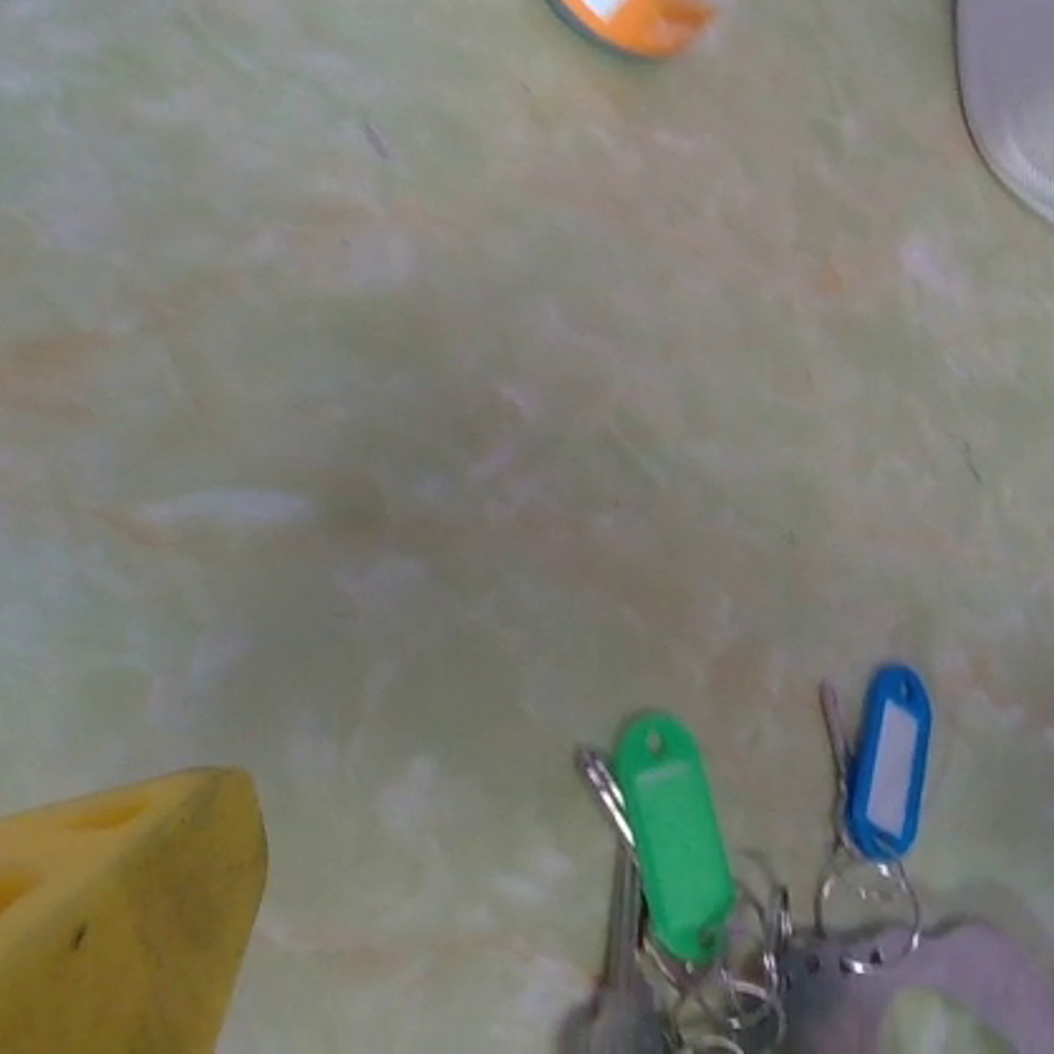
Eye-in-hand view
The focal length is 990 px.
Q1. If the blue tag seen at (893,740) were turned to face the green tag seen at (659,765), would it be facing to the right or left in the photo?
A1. left

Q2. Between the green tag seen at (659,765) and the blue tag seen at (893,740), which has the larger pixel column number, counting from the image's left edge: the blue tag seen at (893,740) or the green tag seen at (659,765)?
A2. the blue tag

